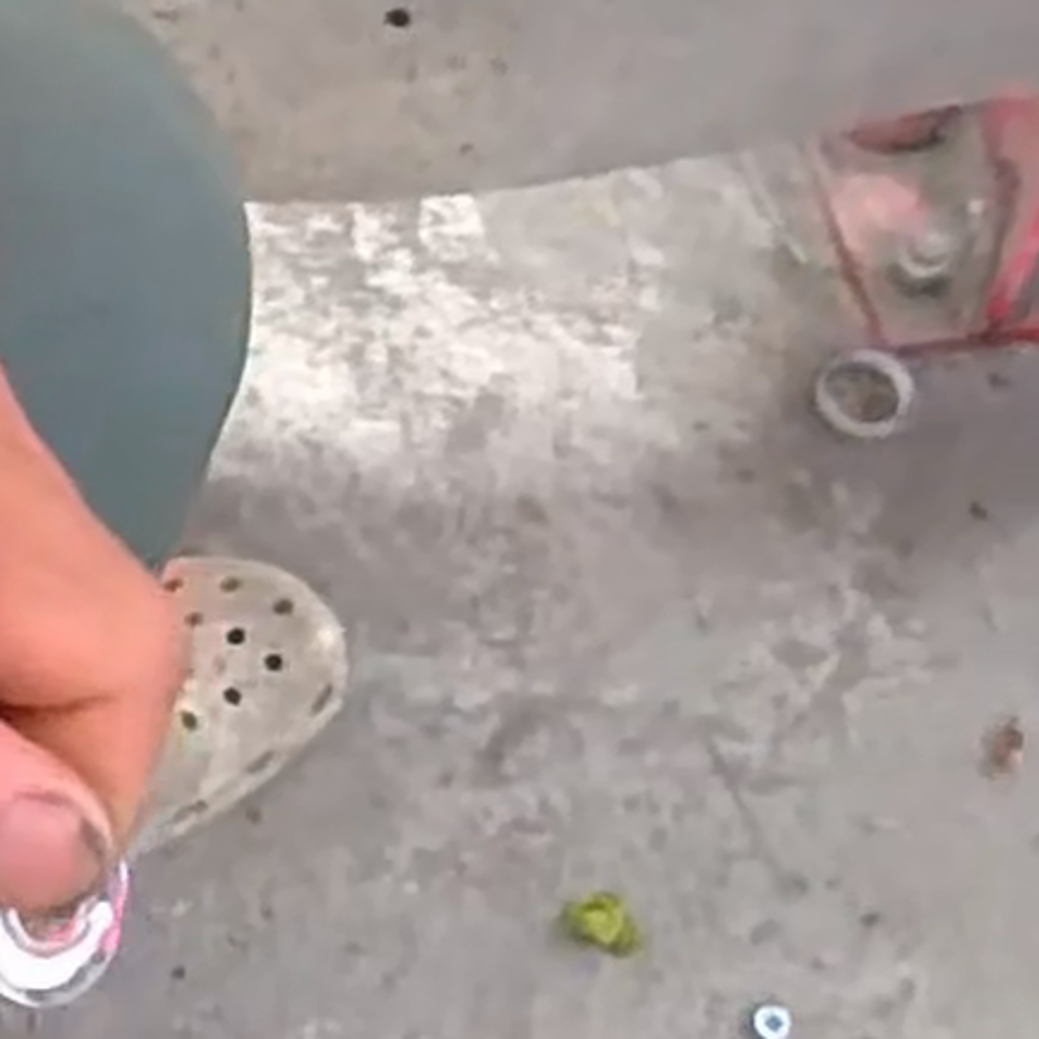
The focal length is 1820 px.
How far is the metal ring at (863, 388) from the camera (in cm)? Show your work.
Endpoints: (812, 394), (915, 394)
True size ≈ 4.8 cm
Apparent size = 915 - 812 = 103 px
Distance = focal length · true size / apparent size = 1820 · 4.8 / 103 = 84.8 cm
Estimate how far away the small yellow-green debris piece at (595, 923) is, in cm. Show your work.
Endpoints: (559, 923), (637, 923)
True size ≈ 3.2 cm
Apparent size = 637 - 559 = 78 px
Distance = focal length · true size / apparent size = 1820 · 3.2 / 78 = 74.7 cm
